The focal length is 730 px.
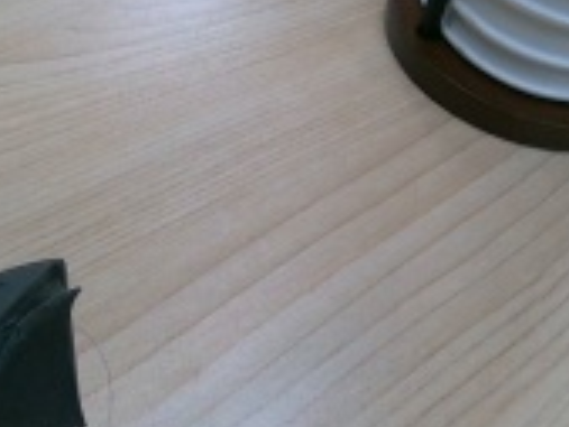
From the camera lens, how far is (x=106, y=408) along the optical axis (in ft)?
0.541

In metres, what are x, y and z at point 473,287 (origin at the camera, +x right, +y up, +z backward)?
(0.051, -0.020, -0.197)

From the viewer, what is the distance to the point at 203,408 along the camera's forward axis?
0.549ft

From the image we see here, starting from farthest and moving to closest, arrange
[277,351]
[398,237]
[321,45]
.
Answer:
[321,45] → [398,237] → [277,351]

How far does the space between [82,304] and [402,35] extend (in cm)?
13.6

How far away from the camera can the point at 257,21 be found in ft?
0.835

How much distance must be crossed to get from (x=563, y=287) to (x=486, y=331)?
2.9 cm

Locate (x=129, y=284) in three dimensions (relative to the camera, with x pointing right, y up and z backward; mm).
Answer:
(-39, -18, -186)

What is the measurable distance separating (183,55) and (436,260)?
0.347 feet

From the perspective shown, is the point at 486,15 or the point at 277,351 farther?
the point at 486,15

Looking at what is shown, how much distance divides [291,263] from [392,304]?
2.9cm

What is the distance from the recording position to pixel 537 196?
0.720ft

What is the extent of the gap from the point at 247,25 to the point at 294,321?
115 mm

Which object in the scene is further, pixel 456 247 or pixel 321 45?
pixel 321 45

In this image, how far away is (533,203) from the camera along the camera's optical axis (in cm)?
21.8

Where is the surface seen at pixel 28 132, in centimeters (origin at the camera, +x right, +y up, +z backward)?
(-7.4, 2.3, -21.3)

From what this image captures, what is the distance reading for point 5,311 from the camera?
0.265 feet

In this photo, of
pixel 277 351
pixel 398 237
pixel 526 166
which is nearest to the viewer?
pixel 277 351

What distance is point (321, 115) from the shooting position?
0.231 metres

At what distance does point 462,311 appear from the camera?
0.192 metres

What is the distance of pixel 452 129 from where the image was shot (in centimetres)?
23.3

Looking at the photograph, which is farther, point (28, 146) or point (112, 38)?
point (112, 38)

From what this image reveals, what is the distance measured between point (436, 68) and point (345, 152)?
0.139 feet
